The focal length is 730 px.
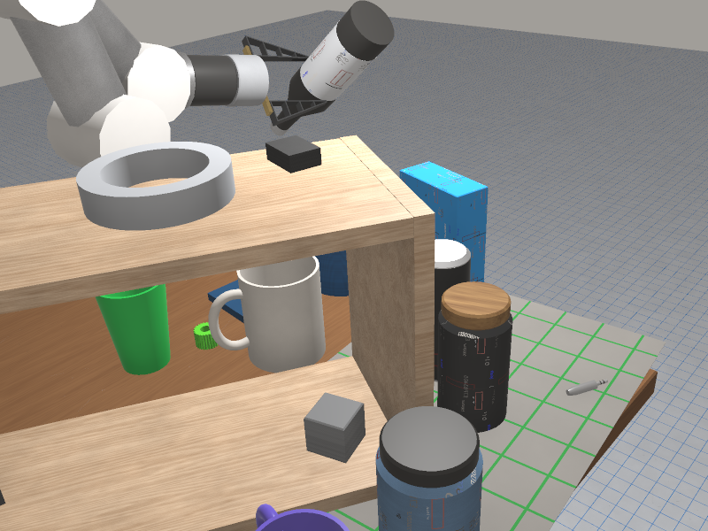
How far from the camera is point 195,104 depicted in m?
1.026

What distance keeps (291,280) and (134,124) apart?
0.903 ft

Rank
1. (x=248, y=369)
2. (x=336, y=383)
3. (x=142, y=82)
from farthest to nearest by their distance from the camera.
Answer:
(x=142, y=82) > (x=248, y=369) > (x=336, y=383)

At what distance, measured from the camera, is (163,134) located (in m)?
0.890

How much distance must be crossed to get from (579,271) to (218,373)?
1736mm

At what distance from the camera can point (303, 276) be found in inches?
30.22

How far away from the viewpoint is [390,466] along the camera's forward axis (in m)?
0.488

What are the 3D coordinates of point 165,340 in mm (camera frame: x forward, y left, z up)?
(748, 193, -77)

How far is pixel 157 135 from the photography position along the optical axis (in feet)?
2.902

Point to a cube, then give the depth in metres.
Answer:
(334,427), 0.586 metres

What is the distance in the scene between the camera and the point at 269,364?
28.97 inches

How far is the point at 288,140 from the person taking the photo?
0.581m

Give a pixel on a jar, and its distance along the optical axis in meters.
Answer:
(474,352), 0.598 meters

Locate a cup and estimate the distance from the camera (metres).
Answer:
(138, 327), 0.713 metres

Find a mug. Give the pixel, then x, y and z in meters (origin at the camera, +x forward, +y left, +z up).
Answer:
[277,315], at (0.705, 0.074, -0.048)

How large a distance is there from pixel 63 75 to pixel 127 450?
427 millimetres

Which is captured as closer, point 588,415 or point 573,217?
point 588,415

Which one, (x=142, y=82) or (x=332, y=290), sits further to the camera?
(x=142, y=82)

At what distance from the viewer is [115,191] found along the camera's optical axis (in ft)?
1.563

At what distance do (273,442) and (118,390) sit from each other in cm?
19.4

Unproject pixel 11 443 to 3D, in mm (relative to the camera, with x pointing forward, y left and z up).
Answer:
(641, 302, -157)
